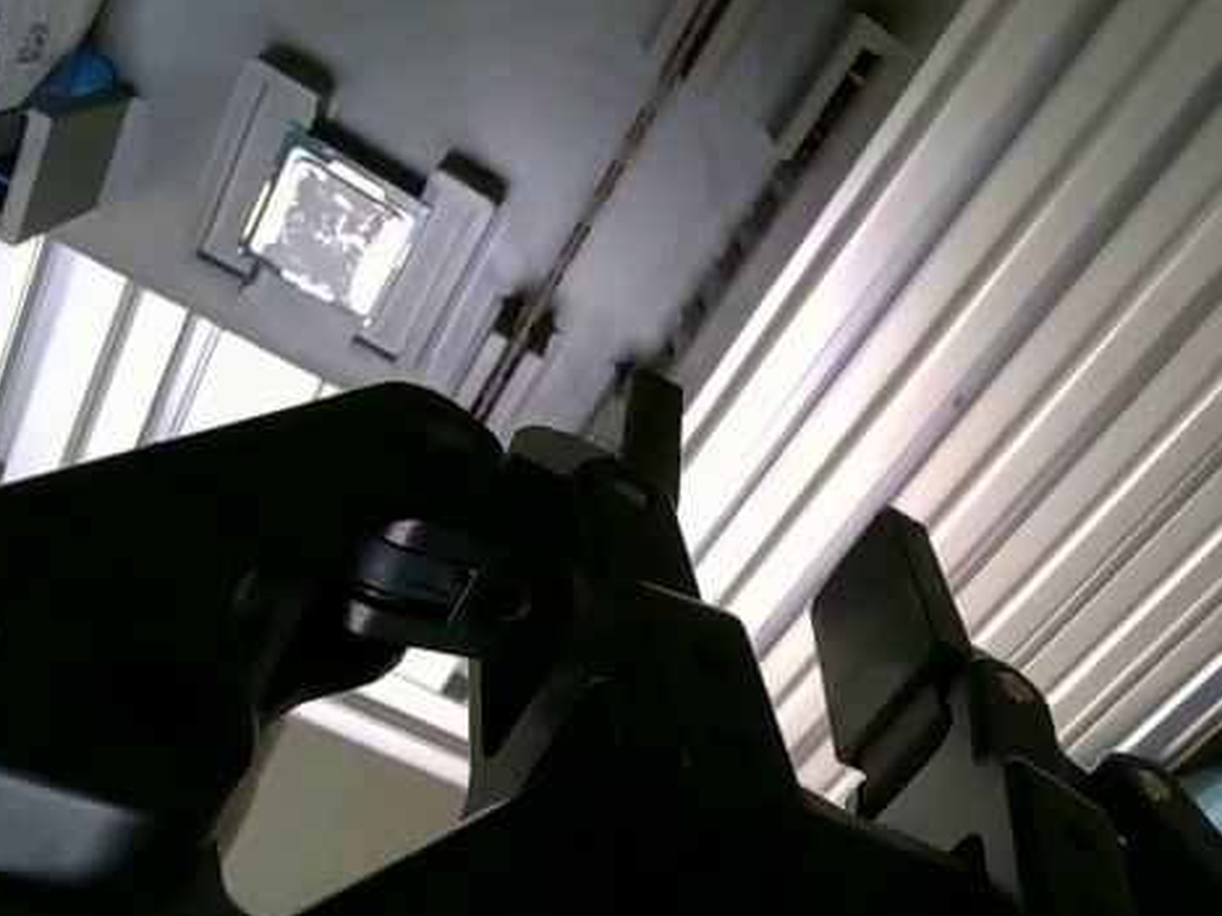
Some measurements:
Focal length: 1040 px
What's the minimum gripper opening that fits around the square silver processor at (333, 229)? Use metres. 0.037 m wide.
